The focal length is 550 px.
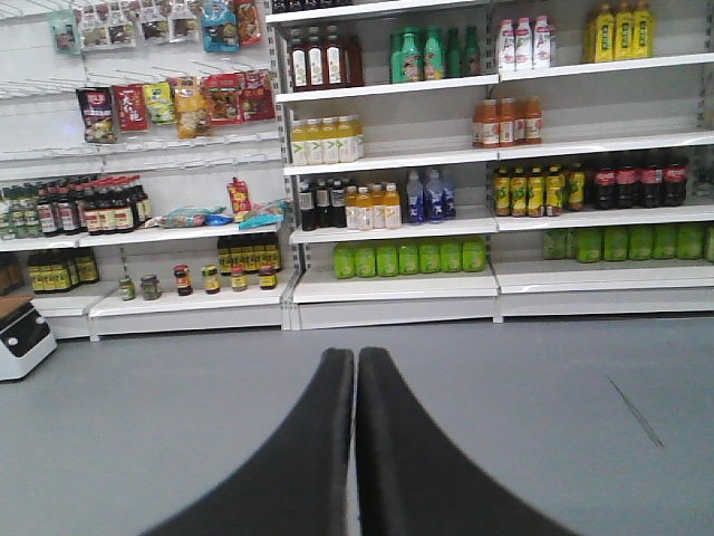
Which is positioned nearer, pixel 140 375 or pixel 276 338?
pixel 140 375

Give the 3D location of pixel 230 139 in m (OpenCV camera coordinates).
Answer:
(-0.587, -0.537, 2.634)

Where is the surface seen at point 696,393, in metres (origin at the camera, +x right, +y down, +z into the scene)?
(1.079, 0.446, 1.750)

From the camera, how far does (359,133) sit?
239.9 cm

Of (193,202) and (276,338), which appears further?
(193,202)

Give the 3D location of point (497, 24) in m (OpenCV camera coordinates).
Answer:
(0.598, -0.952, 2.316)

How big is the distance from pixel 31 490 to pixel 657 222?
250.4 cm

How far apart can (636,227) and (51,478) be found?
2.380 m

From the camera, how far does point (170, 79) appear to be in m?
2.573

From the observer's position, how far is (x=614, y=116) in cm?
244.2

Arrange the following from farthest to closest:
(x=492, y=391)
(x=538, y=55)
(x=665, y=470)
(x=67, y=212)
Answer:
(x=67, y=212) > (x=538, y=55) > (x=492, y=391) > (x=665, y=470)

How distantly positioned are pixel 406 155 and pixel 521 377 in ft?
3.595

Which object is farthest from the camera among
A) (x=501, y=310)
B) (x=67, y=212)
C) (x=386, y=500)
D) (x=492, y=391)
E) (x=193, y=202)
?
(x=193, y=202)

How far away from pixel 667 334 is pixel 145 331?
7.166 ft

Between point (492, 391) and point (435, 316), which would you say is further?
point (435, 316)

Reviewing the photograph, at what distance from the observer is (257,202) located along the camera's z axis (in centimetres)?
275.7

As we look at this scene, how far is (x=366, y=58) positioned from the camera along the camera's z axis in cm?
245.9

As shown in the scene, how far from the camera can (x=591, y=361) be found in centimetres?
199.2

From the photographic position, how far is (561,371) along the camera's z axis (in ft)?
6.377

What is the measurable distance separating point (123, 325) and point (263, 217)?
810 mm

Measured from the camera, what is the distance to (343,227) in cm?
247.3

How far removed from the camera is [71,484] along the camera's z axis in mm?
1598

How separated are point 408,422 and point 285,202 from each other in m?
2.621
